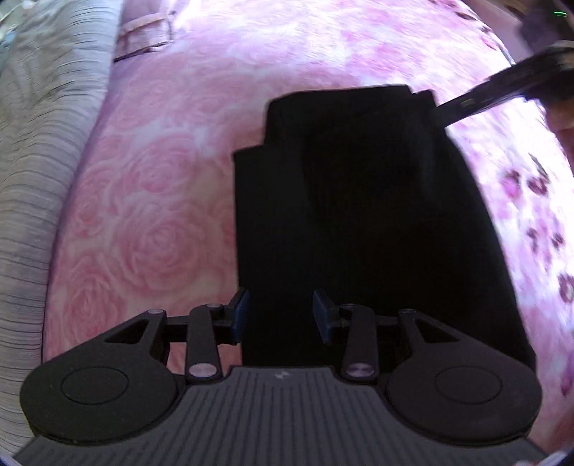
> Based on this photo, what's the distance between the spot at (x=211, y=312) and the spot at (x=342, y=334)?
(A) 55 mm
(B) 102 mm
A
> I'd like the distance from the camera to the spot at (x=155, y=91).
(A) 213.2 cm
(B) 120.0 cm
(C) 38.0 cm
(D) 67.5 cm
C
